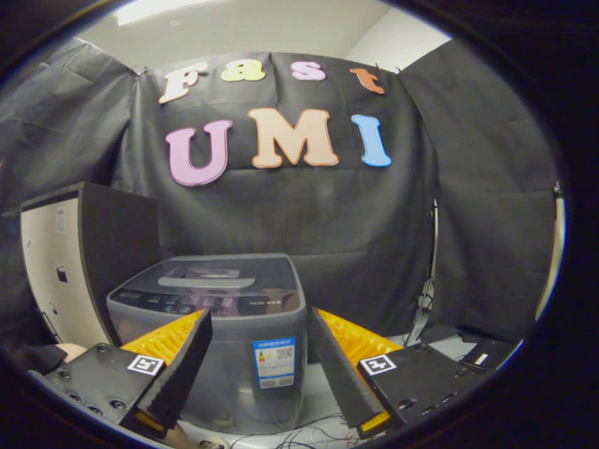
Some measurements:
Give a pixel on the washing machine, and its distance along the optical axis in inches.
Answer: x=218, y=331, 9.3 inches
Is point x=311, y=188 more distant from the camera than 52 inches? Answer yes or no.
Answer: No
